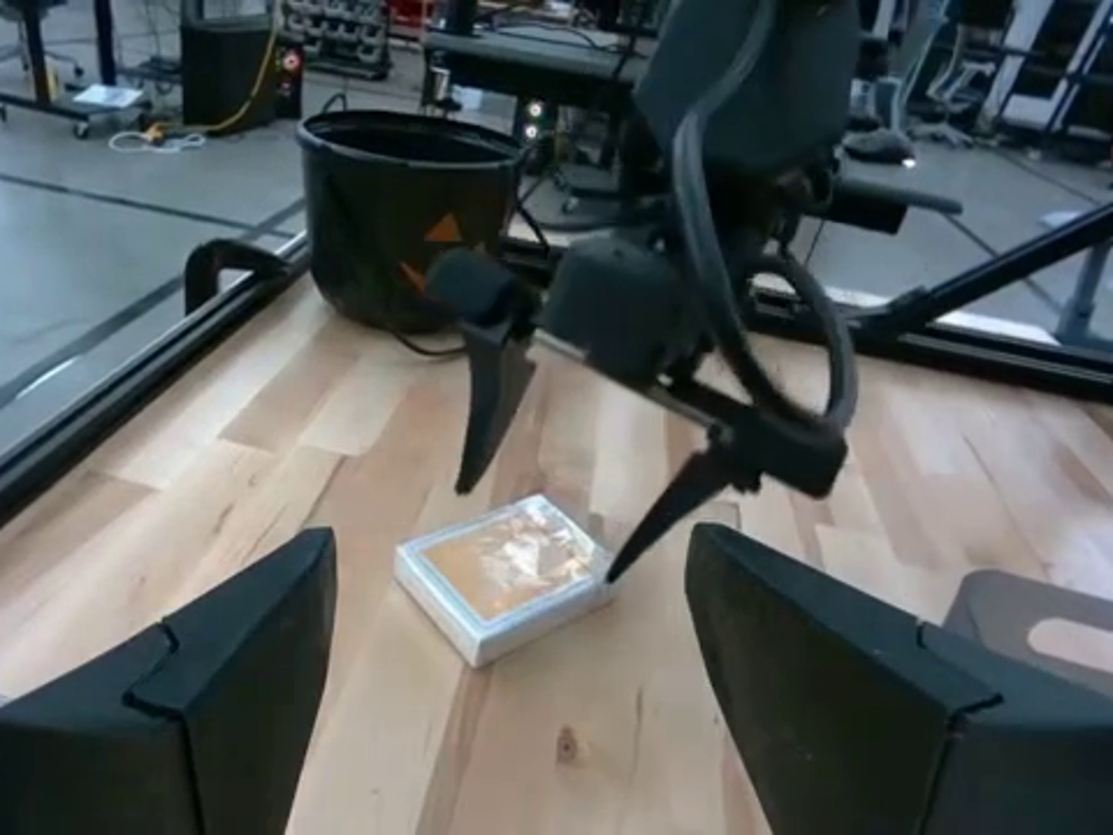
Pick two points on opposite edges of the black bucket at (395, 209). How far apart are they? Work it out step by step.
Real size ≈ 14.8 cm
Opposite edges: (303, 193), (500, 247)
Size in pixels = √((500 − 303)² + (247 − 193)²) = 204 px
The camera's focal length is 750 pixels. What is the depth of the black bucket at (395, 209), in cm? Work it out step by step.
Distance = focal length × real size / size in pixels = 750 × 14.8 / 204 = 54.4 cm
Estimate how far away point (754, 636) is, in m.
0.085
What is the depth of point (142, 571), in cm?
34.3
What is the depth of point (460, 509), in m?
0.410
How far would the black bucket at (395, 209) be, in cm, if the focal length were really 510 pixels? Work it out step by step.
Distance = focal length × real size / size in pixels = 510 × 14.8 / 204 = 37.0 cm
